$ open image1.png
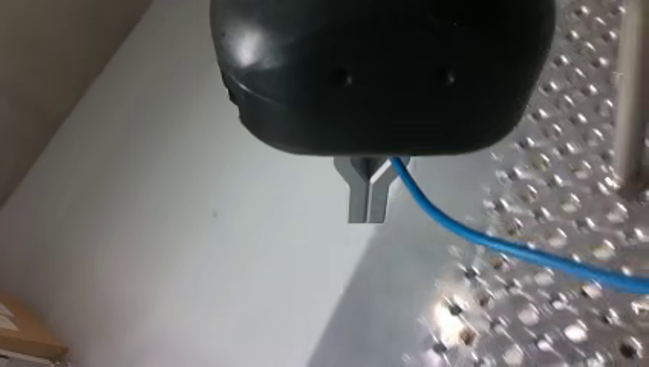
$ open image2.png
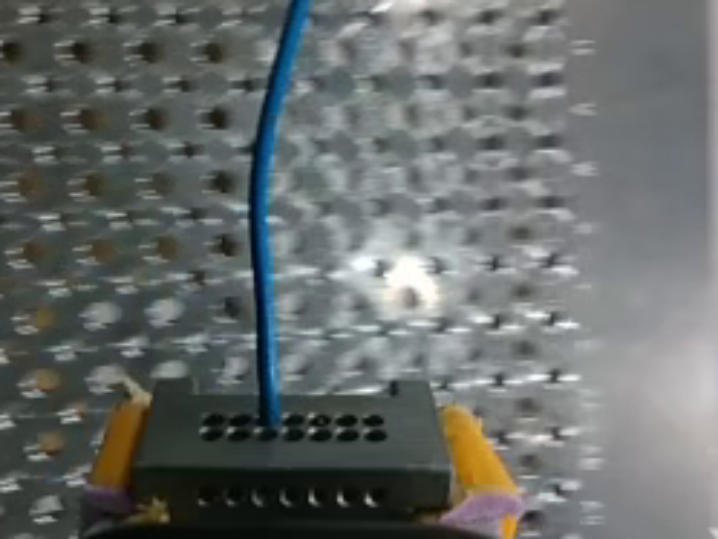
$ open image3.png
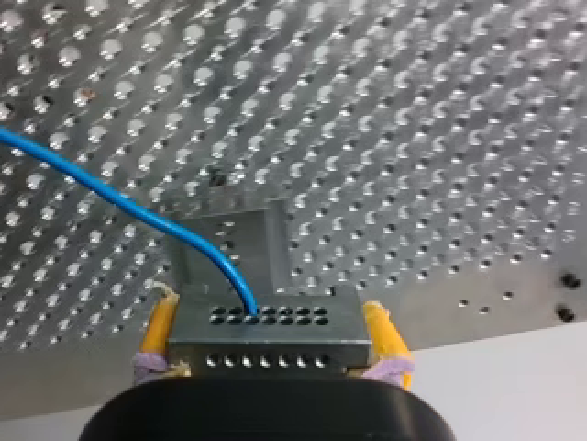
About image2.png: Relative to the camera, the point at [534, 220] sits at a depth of 11.8 in.
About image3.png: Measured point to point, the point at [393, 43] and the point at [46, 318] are 9.7 in apart.
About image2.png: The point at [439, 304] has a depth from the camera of 11.5 in.
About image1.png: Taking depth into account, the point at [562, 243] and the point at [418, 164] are 3.6 in apart.
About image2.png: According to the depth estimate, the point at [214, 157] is 10.6 in from the camera.
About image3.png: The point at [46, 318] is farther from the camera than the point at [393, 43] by 2.2 in.
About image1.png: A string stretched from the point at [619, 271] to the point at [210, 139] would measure 53.1 in.
